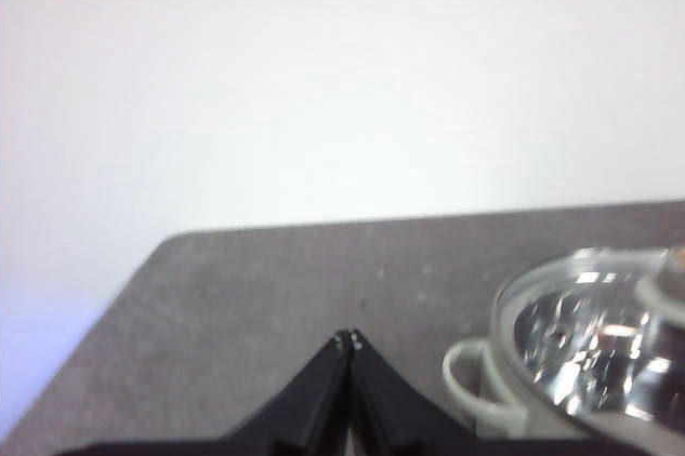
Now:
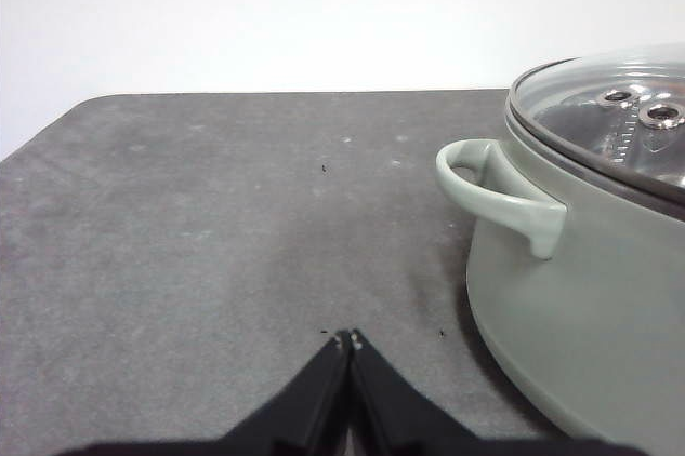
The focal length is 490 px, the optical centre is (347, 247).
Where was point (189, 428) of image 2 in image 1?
out of view
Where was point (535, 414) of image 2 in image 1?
out of view
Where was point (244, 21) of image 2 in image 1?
[293, 171]
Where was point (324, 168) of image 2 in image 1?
[362, 304]
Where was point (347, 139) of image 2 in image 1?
[381, 273]
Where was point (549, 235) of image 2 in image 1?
[518, 428]
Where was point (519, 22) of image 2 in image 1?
[525, 157]
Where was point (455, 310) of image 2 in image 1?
hidden
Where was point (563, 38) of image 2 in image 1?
[565, 167]
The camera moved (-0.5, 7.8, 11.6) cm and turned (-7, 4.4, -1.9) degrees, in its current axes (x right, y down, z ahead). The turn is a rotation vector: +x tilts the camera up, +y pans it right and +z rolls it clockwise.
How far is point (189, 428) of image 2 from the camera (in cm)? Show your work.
Match in image 1: out of view, so can't triangulate
Estimated depth ~ 24.5 cm
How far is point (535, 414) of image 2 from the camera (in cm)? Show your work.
Match in image 1: out of view, so can't triangulate
Estimated depth ~ 25.3 cm
